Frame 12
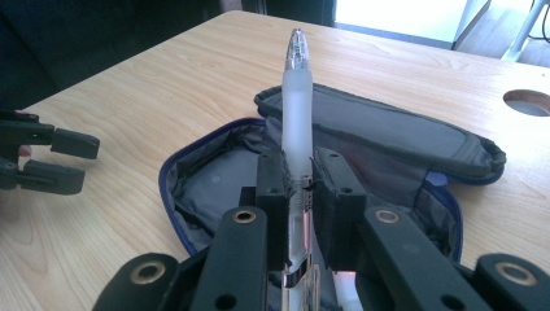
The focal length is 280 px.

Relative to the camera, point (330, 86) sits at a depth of 360 mm.
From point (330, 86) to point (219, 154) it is 174 mm.
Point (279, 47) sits 457 mm from the camera.
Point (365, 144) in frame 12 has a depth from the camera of 224 mm.
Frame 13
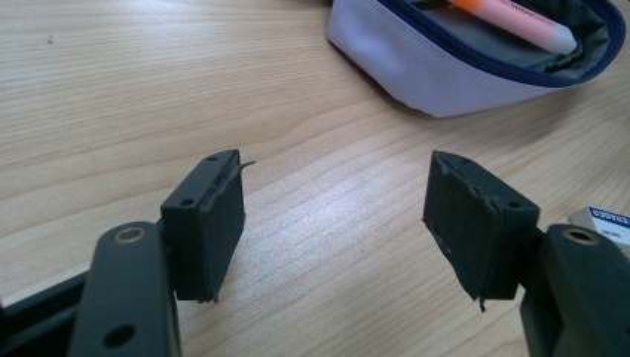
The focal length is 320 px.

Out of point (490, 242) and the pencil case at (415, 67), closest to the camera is point (490, 242).
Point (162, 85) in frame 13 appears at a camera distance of 150 mm.
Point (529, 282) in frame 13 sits 68 mm from the camera.
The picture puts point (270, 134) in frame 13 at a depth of 150 mm.
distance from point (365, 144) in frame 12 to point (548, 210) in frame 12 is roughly 143 mm
